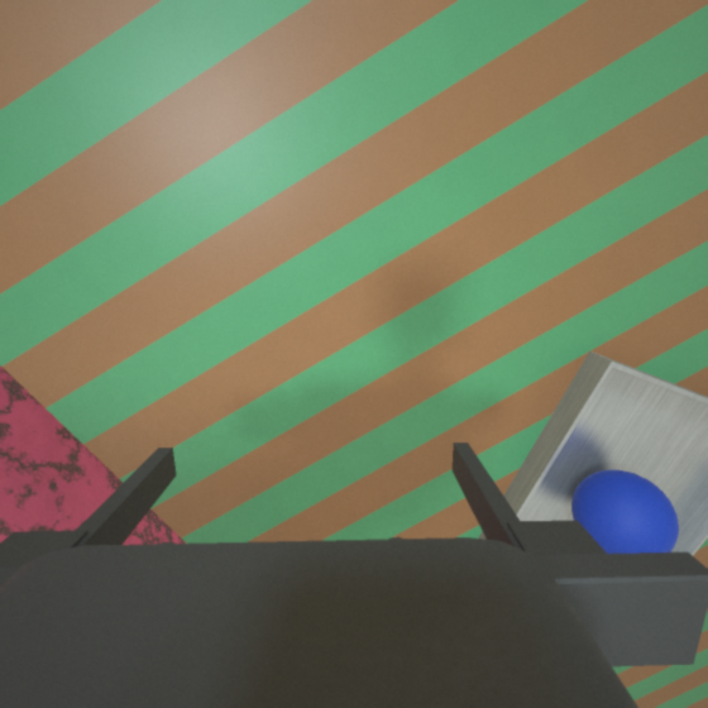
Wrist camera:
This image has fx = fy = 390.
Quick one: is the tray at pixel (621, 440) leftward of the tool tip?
No
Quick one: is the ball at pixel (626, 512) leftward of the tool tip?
No
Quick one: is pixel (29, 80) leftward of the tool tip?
Yes
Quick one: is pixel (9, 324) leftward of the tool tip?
Yes
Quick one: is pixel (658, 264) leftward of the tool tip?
No
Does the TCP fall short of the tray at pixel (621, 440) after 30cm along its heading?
No
